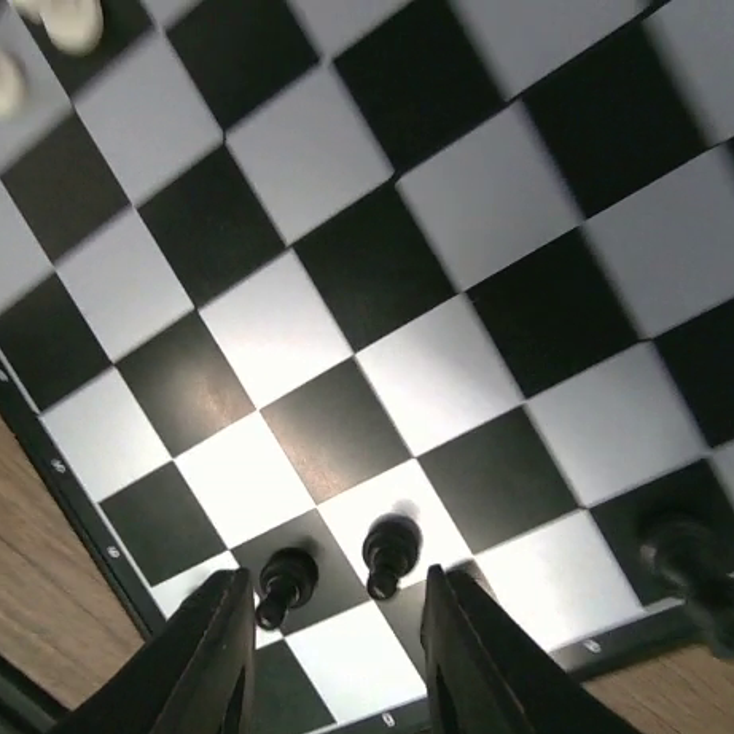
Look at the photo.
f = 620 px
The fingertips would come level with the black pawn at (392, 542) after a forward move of 6.0 centimetres.
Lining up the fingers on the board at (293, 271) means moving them 1.2 centimetres to the left and 2.9 centimetres up.
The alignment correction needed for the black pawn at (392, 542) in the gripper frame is 1.5 centimetres to the right and 3.7 centimetres down.
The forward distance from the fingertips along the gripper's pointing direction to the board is 8.7 centimetres.
